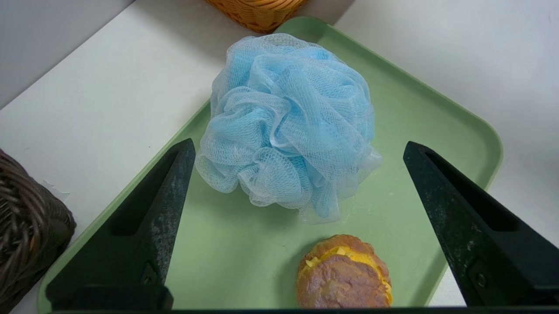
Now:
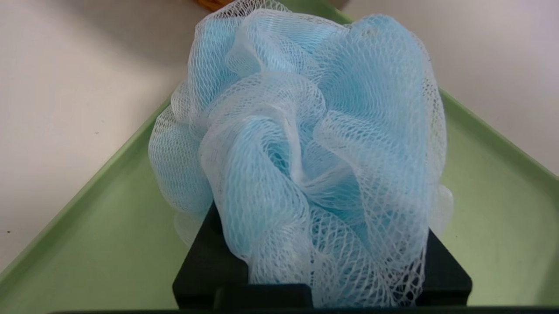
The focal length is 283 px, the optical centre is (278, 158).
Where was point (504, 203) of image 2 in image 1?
[446, 138]
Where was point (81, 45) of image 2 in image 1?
[181, 55]
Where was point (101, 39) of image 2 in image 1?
[192, 51]
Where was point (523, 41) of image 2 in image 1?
[463, 37]
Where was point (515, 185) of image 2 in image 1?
[455, 127]
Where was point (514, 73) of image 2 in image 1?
[456, 57]
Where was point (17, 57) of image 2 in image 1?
[150, 63]
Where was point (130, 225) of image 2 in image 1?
hidden
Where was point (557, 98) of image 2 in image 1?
[488, 72]
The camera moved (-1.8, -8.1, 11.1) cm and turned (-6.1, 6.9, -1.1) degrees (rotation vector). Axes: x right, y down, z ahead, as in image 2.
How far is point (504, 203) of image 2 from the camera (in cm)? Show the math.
Match in image 1: (446, 138)
Lens distortion: small
Without the rotation = (446, 138) rotated by (6.1, -6.9, 1.1) degrees = (405, 112)
Shift in x = 405 − 504 = -99 px
Pixels from centre = 405 − 278 = 127 px
Depth = (focal length × move right − pixels from centre × move ahead) ÷ shift = (283 × (-1.8) − 127 × 11.1) ÷ (-99) = (-509.4 − 1409.7) ÷ (-99) = -1919.1 ÷ (-99) = 19.4 cm
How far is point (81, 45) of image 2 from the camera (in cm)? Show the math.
Match in image 1: (181, 55)
Lens distortion: small
Without the rotation = (181, 55) rotated by (6.1, -6.9, 1.1) degrees = (138, 10)
Shift in x = 138 − 81 = 57 px
Pixels from centre = 138 − 278 = -140 px
Depth = (focal length × move right − pixels from centre × move ahead) ÷ shift = (283 × (-1.8) − (-140) × 11.1) ÷ 57 = (-509.4 − (-1554)) ÷ 57 = 1044.6 ÷ 57 = 18.3 cm
